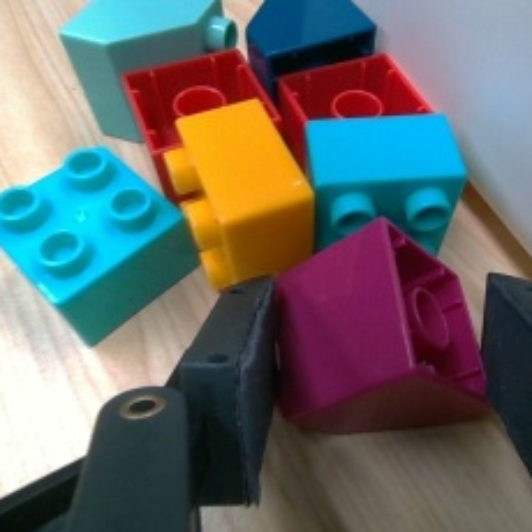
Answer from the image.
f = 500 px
In a horizontally flipped copy of this photo, is the teal brick located at 86,239 to the right or left of the light blue brick located at 382,174? Answer in JSON. -> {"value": "right"}
Scanning the image from left to right, is the light blue brick located at 382,174 passed before the orange brick located at 248,195? Answer in JSON. -> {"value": "no"}
To push the teal brick located at 86,239 off the farther of the photo's left and right edges, which side of it do I poke, right or left? Answer in JSON. -> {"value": "left"}
